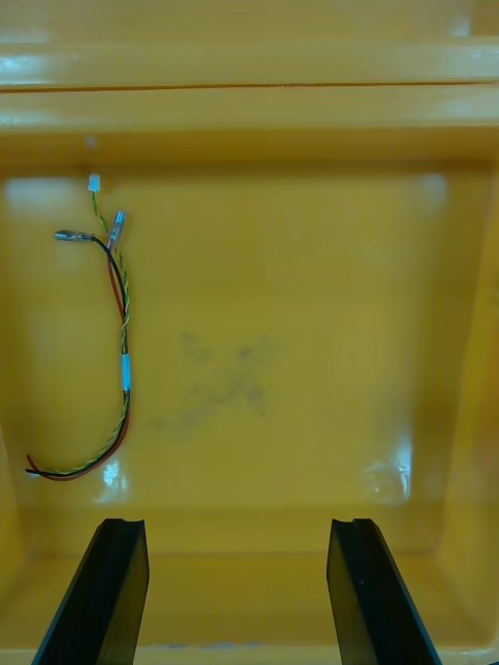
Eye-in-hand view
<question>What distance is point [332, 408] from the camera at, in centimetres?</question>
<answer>26.4 cm</answer>
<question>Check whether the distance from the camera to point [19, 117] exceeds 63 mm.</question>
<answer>Yes</answer>
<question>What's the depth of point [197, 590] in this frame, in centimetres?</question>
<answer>27.6 cm</answer>
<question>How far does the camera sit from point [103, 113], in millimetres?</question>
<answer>156 mm</answer>
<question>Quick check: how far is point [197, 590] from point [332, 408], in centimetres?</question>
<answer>15.5 cm</answer>
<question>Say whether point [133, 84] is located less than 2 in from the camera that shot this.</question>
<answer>No</answer>
